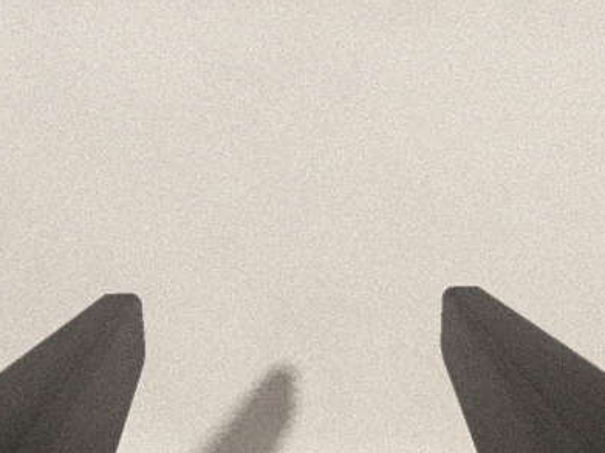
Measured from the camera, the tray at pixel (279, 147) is 7.0 inches away.
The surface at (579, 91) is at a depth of 6.8 inches.
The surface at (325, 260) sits 7.4 inches from the camera.
